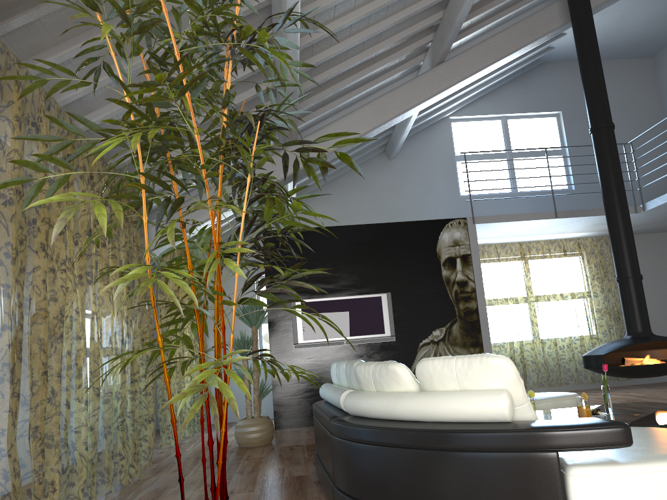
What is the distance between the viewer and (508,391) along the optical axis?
2247 mm

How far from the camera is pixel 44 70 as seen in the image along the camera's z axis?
1935 millimetres

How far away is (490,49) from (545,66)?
4.30 m

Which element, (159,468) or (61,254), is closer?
(159,468)

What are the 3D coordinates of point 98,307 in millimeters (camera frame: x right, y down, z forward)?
(-4317, 1057, 10589)

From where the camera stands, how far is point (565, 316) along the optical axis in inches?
758

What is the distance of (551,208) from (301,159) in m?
8.83

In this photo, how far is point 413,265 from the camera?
25.8 feet

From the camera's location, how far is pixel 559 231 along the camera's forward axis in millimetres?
9092

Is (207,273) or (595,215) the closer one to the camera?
(207,273)

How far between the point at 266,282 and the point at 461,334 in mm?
6080

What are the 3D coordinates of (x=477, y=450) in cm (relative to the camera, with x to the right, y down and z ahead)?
(54, 75, 217)

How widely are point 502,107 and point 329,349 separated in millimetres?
5593

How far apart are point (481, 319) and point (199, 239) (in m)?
6.08

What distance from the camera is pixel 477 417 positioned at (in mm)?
2264

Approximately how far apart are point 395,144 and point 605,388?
6.07 meters

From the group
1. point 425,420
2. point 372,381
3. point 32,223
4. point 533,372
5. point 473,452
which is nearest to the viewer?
point 473,452

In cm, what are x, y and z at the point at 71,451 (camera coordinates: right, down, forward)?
(-310, 239, 685)

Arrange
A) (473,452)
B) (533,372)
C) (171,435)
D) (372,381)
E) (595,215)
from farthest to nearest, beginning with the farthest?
(171,435) → (533,372) → (595,215) → (372,381) → (473,452)

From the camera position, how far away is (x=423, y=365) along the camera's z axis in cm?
253

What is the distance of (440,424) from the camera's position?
2343 millimetres

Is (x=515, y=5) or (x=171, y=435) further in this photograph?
(x=171, y=435)

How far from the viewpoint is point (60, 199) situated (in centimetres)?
164
